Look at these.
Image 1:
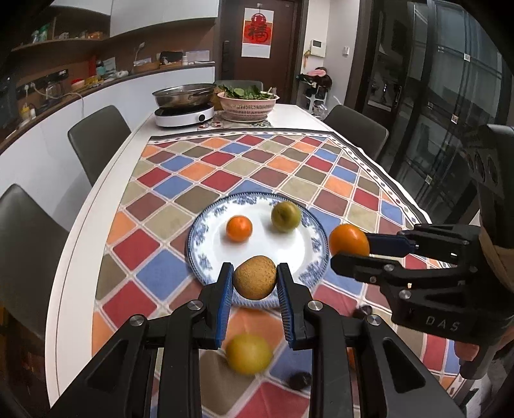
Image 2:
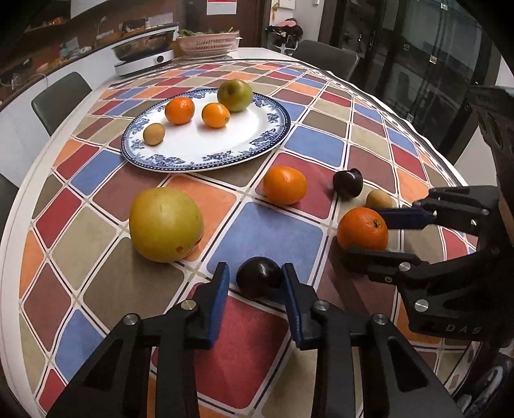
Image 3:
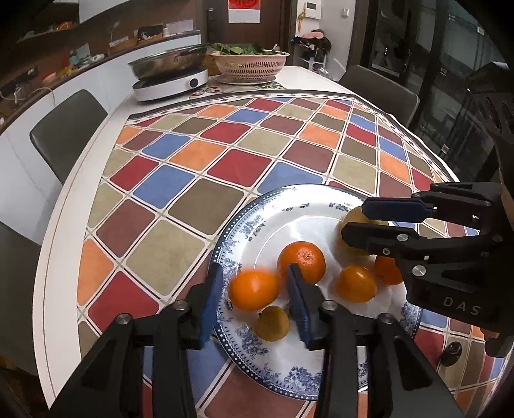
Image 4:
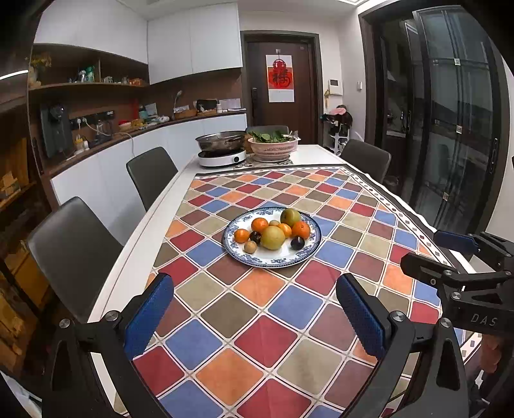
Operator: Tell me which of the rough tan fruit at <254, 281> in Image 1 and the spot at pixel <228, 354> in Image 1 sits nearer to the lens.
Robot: The rough tan fruit at <254, 281> in Image 1
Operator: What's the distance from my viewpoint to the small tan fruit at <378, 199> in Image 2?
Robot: Around 14.6 cm
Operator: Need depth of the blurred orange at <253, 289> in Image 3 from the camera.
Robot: Around 10.4 cm
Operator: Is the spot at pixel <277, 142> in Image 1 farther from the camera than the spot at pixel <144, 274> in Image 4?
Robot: Yes
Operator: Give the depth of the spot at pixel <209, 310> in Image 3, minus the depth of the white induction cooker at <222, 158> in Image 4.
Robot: -79.2 cm
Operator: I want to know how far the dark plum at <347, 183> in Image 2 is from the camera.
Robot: Around 15.7 cm
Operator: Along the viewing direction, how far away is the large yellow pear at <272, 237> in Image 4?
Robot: Around 38.3 cm
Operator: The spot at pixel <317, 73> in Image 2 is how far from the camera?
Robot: Around 48.2 cm
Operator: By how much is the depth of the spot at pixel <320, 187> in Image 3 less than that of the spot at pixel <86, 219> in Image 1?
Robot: 9.0 cm
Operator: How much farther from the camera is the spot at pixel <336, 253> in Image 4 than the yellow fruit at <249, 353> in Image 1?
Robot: 22.5 cm
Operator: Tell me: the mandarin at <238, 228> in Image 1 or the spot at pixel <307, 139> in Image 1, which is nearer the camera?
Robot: The mandarin at <238, 228> in Image 1
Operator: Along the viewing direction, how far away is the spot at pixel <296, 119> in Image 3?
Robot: Around 35.6 cm
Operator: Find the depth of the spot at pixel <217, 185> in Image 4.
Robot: Around 72.7 cm
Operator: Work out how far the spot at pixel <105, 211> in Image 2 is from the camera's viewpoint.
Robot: Around 14.7 cm
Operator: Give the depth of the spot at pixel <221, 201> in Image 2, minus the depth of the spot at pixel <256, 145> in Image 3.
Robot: -13.4 cm
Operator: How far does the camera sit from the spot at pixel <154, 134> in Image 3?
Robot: Around 32.6 cm
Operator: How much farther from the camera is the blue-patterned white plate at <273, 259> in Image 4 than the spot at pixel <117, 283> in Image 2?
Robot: 26.2 cm
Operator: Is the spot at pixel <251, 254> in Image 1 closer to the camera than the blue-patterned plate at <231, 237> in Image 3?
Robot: No
